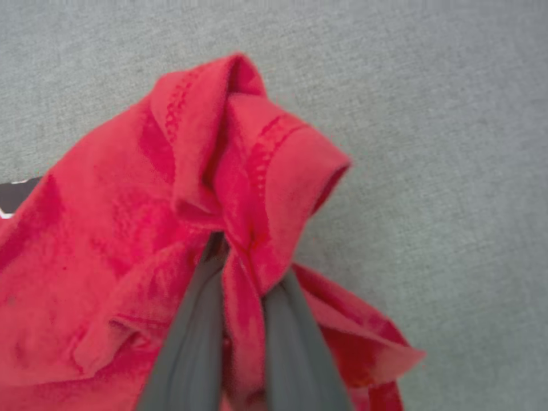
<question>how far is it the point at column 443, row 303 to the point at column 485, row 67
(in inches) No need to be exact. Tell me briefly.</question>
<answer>roughly 5 inches</answer>
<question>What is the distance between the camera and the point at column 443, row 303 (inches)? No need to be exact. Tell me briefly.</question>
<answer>5 inches or so.</answer>
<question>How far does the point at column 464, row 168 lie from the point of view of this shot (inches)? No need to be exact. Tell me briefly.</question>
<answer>Approximately 5 inches.</answer>
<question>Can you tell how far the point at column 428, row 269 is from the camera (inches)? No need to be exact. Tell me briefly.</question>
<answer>The camera is 5 inches from the point at column 428, row 269.</answer>
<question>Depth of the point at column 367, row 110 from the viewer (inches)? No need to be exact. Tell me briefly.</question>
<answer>It's roughly 5 inches from the lens.</answer>
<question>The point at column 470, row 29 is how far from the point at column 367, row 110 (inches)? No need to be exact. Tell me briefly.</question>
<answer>They're about 3 inches apart.</answer>
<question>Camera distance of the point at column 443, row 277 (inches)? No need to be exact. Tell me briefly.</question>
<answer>Around 5 inches.</answer>
